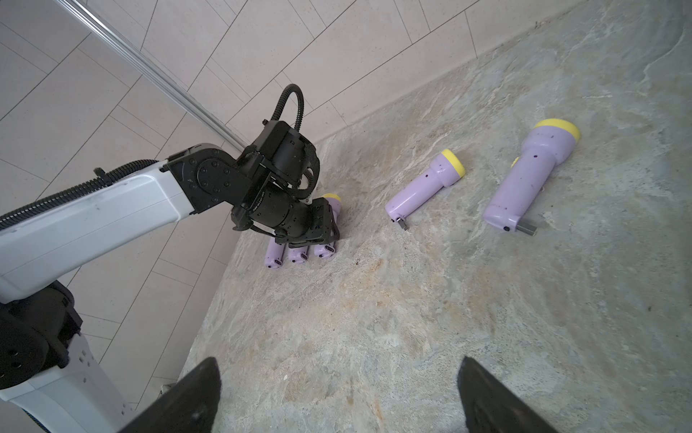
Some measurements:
distance from pixel (279,381) to pixel (157,36) (millimeters)	810
distance from pixel (255,305) to pixel (391,319) (millimeters)	348
distance from pixel (488,290) to pixel (356,406) (millimeters)	210
front-most of pixel (255,305), pixel (279,381)	pixel (279,381)
pixel (356,406) distance from viewpoint (millimeters)	310
distant one of pixel (513,198), pixel (391,319)	pixel (391,319)
pixel (157,36) z-depth (millimeters)	616
